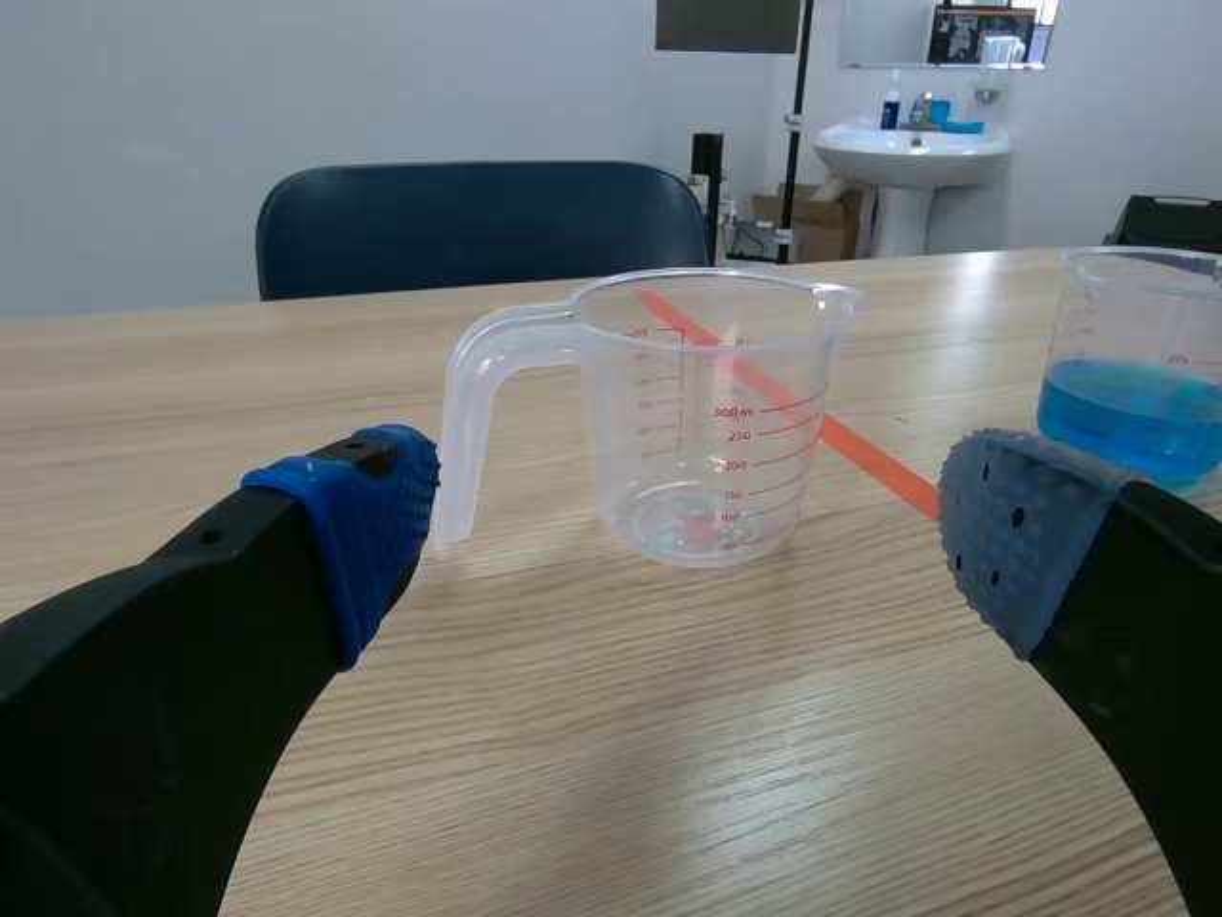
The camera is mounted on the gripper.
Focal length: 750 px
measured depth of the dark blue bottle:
227.7 cm
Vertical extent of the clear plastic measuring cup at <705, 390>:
8.6 cm
